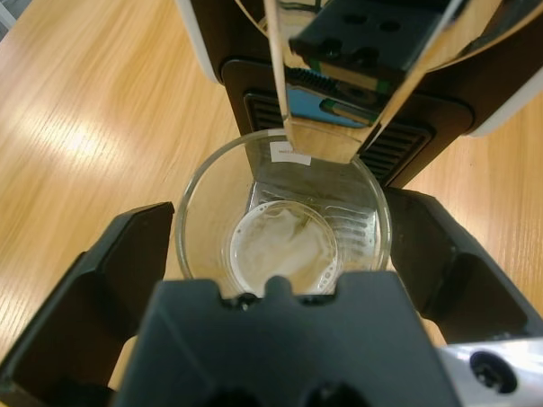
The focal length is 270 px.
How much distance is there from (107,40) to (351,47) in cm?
32.2

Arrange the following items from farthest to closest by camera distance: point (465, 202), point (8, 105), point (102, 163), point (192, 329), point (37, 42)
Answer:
point (37, 42)
point (8, 105)
point (102, 163)
point (465, 202)
point (192, 329)

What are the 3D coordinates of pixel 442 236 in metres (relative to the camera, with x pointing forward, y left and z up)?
(0.078, -0.051, -0.010)

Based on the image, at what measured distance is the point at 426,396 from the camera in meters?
0.037

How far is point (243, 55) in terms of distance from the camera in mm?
87

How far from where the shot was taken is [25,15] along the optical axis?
29.7 centimetres

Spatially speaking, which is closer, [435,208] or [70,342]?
[70,342]

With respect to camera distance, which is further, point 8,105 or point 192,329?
point 8,105

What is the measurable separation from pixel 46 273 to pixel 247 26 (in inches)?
8.91

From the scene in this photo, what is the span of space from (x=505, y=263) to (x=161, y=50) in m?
0.341

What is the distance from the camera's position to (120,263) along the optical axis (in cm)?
8.0

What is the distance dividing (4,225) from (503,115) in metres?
0.318

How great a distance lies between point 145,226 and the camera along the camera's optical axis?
9.5 centimetres

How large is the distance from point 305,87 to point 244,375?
0.168ft

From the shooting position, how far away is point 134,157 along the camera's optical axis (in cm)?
22.8

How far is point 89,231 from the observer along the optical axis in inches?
8.16

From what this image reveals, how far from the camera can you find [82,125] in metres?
0.242

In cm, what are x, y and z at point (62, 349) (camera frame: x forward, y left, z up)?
(6.0, 4.9, -3.4)

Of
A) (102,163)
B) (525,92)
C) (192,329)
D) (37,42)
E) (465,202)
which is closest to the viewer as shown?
(192,329)

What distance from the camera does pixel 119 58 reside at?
26.6 cm

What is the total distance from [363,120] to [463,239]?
0.050 meters

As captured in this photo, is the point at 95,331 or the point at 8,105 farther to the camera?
the point at 8,105

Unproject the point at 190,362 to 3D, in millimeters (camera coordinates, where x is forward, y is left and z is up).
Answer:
(42, 13, -26)
